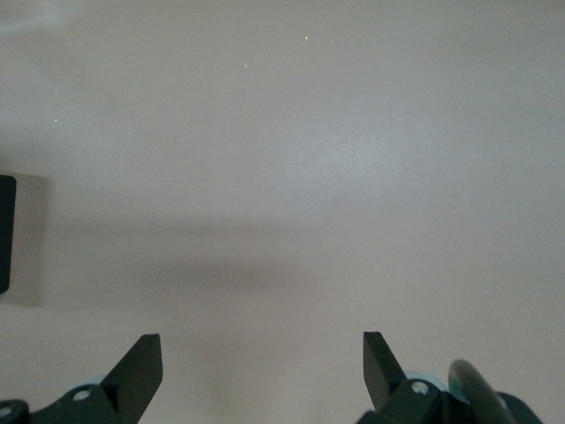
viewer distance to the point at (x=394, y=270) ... 614 millimeters.
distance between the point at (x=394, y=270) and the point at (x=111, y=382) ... 564 millimeters.
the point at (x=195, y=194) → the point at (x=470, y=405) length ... 569 millimeters.
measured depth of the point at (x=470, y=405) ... 102 millimeters.
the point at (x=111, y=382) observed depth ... 116 millimeters.
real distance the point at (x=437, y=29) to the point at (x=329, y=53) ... 186 millimeters.
